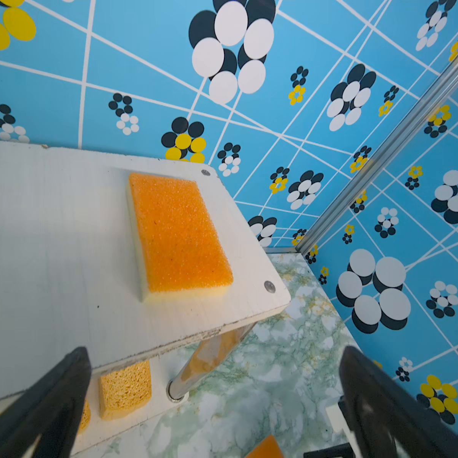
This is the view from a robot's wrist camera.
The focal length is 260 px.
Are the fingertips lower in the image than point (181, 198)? Yes
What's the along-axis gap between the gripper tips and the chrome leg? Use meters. 0.15
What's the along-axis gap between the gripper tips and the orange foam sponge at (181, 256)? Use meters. 0.10
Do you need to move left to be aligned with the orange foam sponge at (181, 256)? Yes
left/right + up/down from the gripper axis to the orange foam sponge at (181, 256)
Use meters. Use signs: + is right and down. -0.02, 0.03
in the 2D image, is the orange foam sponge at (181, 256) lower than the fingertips No
